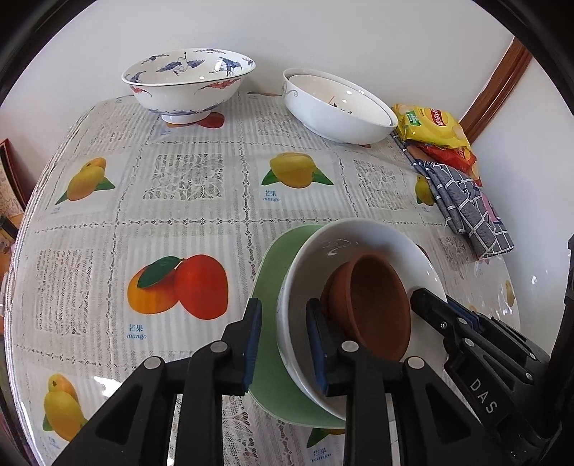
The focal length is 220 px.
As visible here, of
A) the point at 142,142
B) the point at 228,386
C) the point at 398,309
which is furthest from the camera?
the point at 142,142

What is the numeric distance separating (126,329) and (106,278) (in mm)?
47

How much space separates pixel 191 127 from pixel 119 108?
165 mm

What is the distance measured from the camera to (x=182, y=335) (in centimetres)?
13.9

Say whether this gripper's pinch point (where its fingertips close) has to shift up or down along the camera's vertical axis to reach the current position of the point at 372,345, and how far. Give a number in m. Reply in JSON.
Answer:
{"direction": "down", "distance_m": 0.022}

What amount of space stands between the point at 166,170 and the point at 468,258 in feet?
1.483

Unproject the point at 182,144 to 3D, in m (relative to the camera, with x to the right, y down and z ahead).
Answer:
(-0.120, -0.124, 0.221)

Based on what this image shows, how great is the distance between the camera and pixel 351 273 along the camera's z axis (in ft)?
0.349

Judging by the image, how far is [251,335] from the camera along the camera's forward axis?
0.282 ft

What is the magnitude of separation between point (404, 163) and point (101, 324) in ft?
1.567

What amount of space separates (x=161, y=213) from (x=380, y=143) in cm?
37.6

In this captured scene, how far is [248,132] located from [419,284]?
0.261 m

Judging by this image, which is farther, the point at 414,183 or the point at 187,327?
the point at 414,183

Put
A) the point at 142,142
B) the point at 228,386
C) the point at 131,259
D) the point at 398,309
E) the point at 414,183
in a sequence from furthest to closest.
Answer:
the point at 414,183 → the point at 142,142 → the point at 131,259 → the point at 398,309 → the point at 228,386

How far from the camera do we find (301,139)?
0.278 metres

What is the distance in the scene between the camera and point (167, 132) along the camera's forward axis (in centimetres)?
22.6

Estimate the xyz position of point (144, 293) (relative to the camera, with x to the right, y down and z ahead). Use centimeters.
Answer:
(-10.7, 3.4, 14.4)

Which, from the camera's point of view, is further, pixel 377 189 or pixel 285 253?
pixel 377 189

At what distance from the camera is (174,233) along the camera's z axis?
172 millimetres

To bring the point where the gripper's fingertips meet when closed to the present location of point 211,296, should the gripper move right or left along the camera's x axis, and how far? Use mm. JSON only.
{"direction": "left", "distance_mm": 54}

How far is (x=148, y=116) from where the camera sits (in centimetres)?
23.3

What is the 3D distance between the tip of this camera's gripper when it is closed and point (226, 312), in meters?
0.051

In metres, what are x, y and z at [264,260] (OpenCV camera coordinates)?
(-0.012, 0.006, 0.135)

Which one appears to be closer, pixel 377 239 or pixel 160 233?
pixel 377 239

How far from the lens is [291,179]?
22.9 centimetres

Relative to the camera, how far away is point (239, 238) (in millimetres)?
187

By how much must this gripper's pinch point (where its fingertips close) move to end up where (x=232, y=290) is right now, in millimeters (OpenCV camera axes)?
(-39, -4, 35)
